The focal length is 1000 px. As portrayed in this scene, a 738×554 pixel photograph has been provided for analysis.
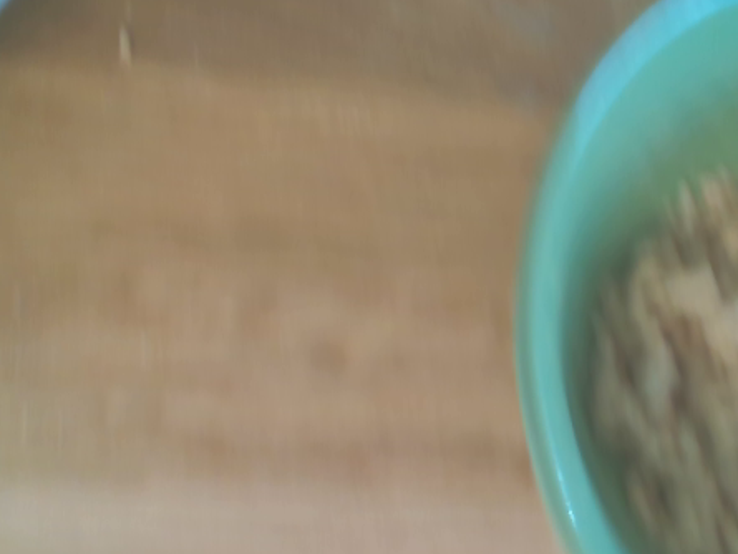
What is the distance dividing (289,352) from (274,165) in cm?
4.7

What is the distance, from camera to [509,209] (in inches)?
10.00

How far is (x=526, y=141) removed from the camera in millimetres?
257

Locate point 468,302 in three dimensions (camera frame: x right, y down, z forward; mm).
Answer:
(25, 6, 248)

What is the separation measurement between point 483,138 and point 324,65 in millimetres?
45

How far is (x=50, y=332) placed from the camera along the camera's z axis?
239 mm

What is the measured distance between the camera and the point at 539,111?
0.850ft

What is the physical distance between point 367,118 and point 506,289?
56 mm

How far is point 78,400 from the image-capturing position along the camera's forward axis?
23.7cm

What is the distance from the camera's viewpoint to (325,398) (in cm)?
24.2

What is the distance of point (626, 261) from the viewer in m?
0.241

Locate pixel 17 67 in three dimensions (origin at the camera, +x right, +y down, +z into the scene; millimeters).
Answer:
(-86, -51, 249)

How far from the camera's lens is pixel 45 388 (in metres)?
0.237

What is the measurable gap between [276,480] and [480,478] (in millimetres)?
48

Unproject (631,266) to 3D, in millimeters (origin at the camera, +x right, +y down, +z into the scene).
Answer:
(63, -3, 242)

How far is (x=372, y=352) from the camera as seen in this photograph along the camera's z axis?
0.802ft

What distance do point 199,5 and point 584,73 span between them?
0.333 feet
